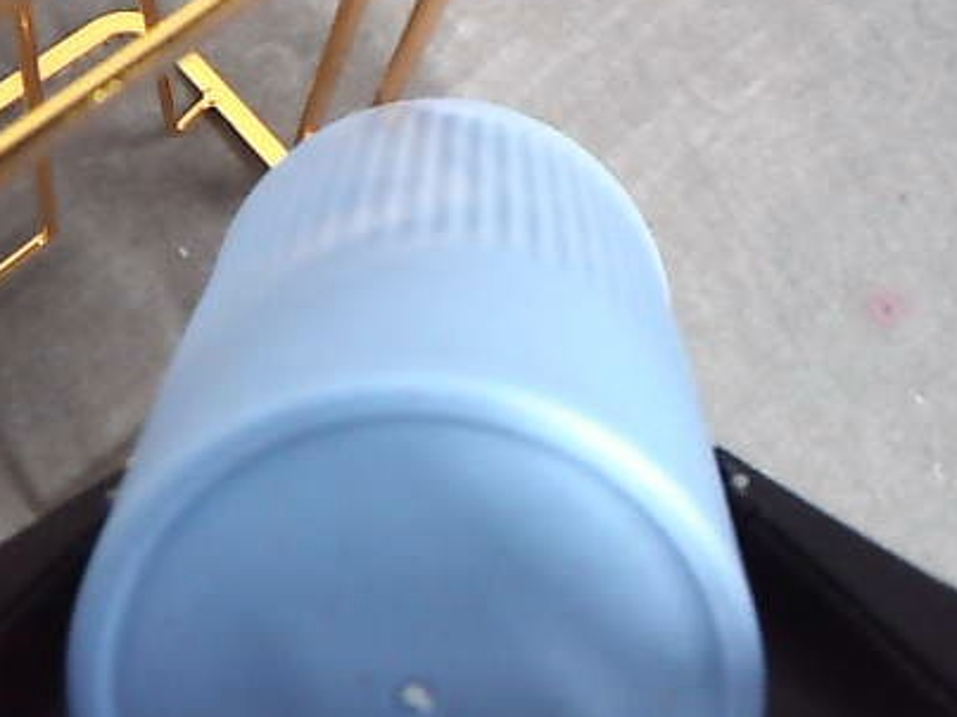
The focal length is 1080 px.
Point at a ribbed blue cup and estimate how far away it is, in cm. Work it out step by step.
Position in the image: (414, 589)
Endpoints: (131, 470), (715, 470)
Size in pixels = 715 − 131 = 584 px
True size ≈ 4.9 cm
Depth = focal length × true size ÷ size in pixels = 1080 × 4.9 ÷ 584 = 9.1 cm
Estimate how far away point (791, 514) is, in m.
0.112
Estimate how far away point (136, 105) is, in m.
0.270
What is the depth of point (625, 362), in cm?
9.5
